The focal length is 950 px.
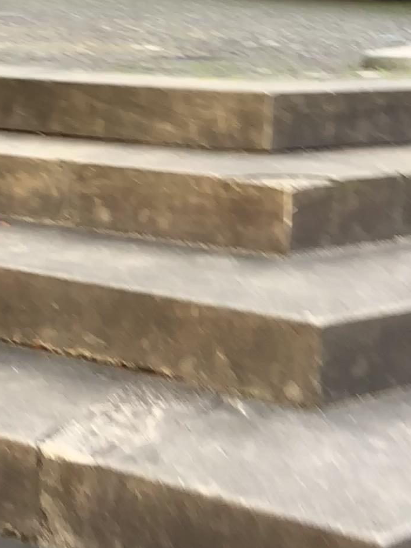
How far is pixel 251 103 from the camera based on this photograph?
7.49ft

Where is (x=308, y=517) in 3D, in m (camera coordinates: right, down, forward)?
(0.13, 0.31, 1.26)

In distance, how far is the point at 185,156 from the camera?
2122mm

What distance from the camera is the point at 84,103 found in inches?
94.1

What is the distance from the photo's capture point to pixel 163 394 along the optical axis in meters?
1.57

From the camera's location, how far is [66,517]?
1409 mm

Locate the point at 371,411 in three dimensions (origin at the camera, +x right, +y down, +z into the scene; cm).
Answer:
(25, 21, 146)

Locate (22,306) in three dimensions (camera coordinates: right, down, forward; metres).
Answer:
(-0.34, 0.06, 1.75)

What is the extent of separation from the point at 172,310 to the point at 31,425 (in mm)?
320

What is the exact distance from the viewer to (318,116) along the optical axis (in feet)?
7.65

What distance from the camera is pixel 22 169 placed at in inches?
84.6

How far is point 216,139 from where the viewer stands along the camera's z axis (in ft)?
7.38

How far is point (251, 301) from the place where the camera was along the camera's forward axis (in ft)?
5.30
